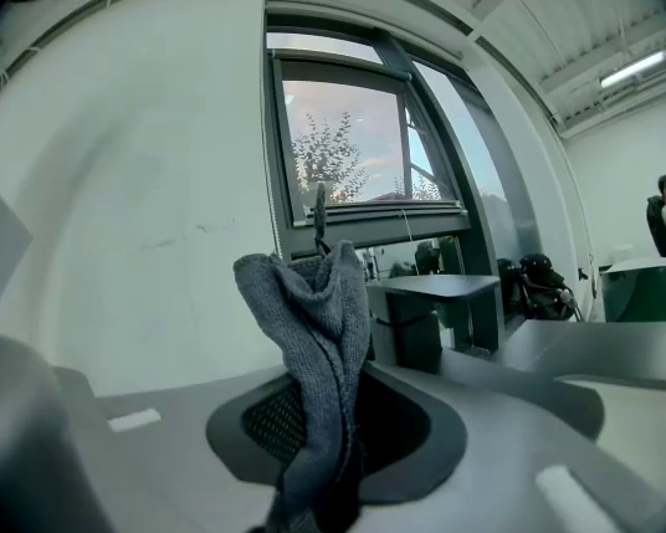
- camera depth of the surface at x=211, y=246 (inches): 6.9
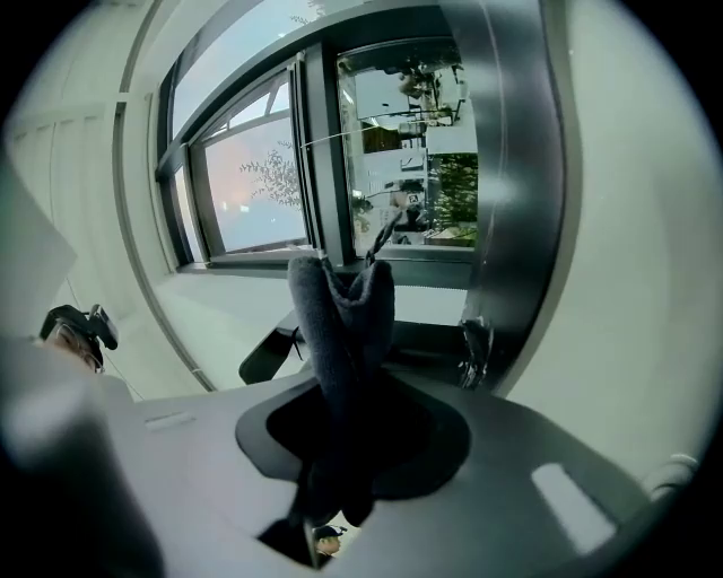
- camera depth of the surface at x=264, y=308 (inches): 15.7
